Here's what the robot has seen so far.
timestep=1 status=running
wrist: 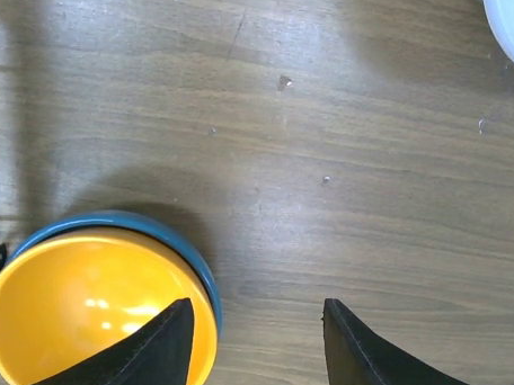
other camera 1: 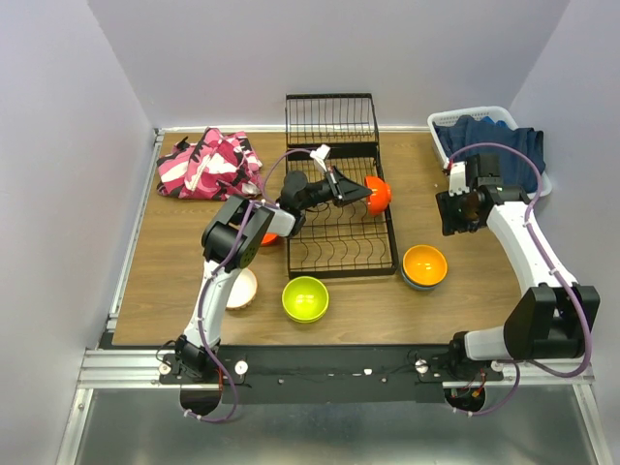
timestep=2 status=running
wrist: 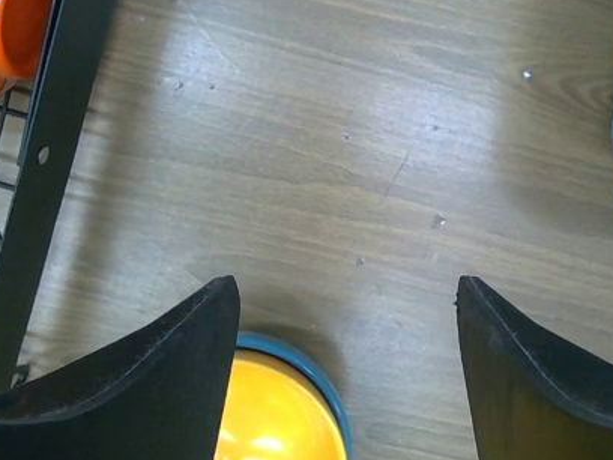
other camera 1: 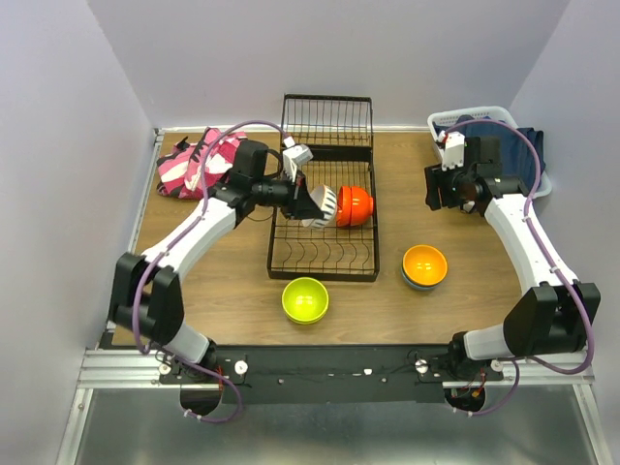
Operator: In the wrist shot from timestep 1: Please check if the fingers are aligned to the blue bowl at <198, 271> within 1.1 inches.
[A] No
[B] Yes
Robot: A
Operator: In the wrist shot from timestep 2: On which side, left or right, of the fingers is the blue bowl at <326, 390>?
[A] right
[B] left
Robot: B
